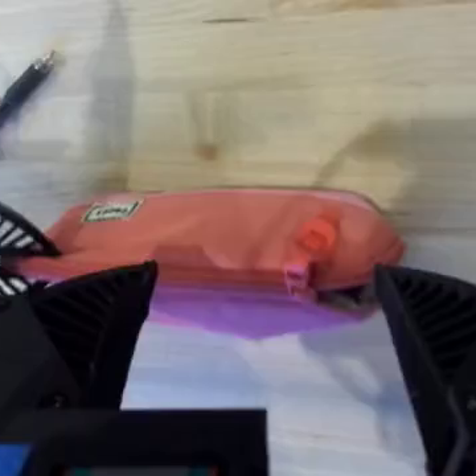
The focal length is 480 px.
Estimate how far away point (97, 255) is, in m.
0.261
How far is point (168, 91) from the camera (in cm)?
32.9
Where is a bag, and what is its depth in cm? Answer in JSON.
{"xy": [265, 253], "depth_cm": 23.7}
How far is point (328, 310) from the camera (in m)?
0.228
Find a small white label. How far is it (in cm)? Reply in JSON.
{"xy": [118, 210], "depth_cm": 29.8}
